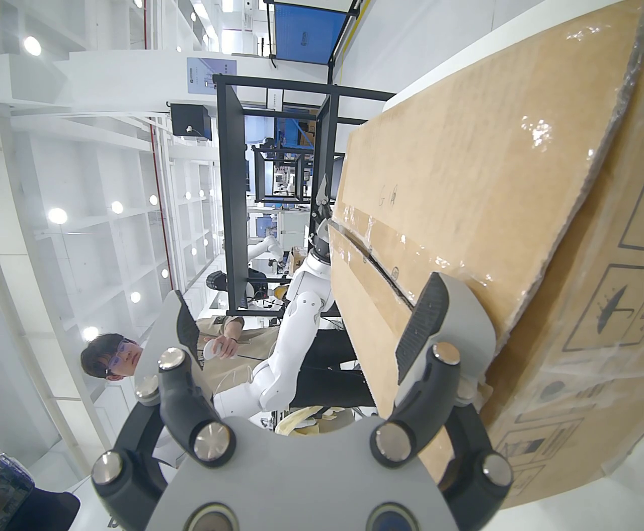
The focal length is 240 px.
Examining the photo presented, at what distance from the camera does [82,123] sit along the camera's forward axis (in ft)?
10.404

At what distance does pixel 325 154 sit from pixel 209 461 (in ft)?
2.692

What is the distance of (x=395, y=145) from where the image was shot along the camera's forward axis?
0.174 metres

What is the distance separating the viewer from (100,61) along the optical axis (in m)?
2.589

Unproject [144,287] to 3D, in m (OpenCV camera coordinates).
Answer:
(-3.271, 0.387, 4.556)

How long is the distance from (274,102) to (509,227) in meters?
3.472

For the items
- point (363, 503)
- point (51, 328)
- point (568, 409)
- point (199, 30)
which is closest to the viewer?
point (363, 503)

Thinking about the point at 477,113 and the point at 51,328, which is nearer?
the point at 477,113

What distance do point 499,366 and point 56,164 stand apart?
4638 mm

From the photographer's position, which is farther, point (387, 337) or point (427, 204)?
point (387, 337)

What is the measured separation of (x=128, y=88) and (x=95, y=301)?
115.71 inches

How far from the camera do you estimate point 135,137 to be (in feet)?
14.026

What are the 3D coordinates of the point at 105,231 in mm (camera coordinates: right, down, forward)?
(-3318, -568, 3704)

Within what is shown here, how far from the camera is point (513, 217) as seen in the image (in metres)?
0.081

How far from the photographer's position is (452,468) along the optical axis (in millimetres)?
68

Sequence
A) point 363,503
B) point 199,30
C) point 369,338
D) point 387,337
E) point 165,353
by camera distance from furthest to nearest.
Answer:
1. point 199,30
2. point 369,338
3. point 387,337
4. point 165,353
5. point 363,503

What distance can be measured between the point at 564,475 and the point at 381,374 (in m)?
0.126

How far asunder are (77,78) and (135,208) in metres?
2.213

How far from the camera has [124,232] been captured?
409.3 cm

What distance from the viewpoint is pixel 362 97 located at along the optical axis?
2.413ft

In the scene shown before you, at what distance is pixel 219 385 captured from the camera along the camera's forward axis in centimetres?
85.5

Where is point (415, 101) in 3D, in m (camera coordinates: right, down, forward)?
(0.064, -0.107, 0.149)

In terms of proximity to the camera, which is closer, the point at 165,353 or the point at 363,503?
the point at 363,503
